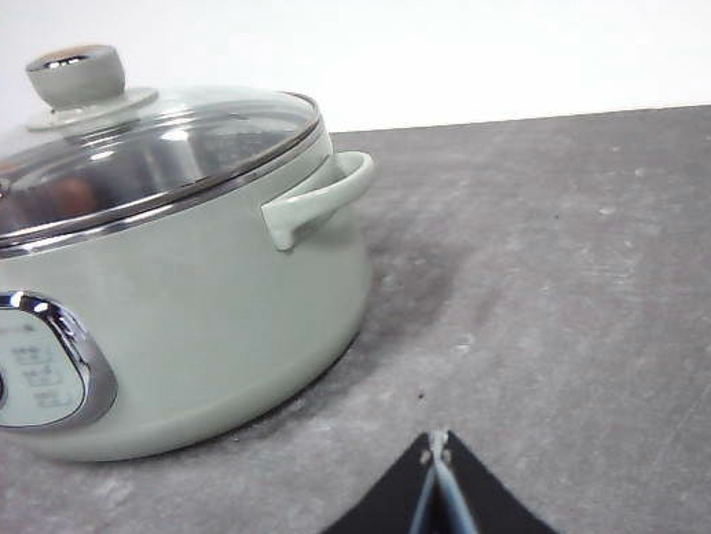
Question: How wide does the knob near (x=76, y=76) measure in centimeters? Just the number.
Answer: 2.9

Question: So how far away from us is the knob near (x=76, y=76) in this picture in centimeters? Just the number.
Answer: 31.3

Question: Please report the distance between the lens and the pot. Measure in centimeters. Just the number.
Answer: 27.9

